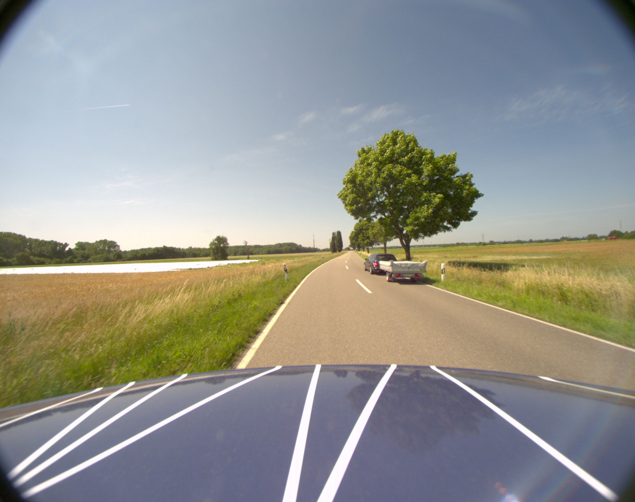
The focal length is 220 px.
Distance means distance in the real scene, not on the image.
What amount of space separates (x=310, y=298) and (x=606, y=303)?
7.74m

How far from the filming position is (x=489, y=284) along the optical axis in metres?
9.31

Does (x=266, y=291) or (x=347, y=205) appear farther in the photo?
(x=347, y=205)

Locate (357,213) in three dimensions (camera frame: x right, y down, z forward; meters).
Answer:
(3.36, -3.50, 19.41)

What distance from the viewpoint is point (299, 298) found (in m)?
8.05

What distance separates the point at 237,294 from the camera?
8.23 metres

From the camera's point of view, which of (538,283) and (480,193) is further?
(480,193)

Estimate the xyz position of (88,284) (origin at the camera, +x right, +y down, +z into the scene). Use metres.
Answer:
(-20.71, 2.78, 20.01)

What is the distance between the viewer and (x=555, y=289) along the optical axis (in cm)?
648

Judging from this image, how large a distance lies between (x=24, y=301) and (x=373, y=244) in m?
67.5

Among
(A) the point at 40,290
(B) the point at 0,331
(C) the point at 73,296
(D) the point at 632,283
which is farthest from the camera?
(A) the point at 40,290

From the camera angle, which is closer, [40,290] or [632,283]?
[632,283]

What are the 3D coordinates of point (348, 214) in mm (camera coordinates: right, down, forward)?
(3212, -4193, 23715)

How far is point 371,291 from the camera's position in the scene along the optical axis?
9.17 m

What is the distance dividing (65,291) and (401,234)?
91.8 feet

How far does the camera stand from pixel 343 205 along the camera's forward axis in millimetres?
21503

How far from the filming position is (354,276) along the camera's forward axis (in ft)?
48.1

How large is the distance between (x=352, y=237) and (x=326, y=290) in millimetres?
66038

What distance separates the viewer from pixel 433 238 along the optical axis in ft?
66.8

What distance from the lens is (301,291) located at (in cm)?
950

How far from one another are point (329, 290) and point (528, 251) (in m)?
62.9

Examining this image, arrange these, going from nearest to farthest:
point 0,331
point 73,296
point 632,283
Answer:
point 0,331, point 632,283, point 73,296

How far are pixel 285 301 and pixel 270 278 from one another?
5.83 metres
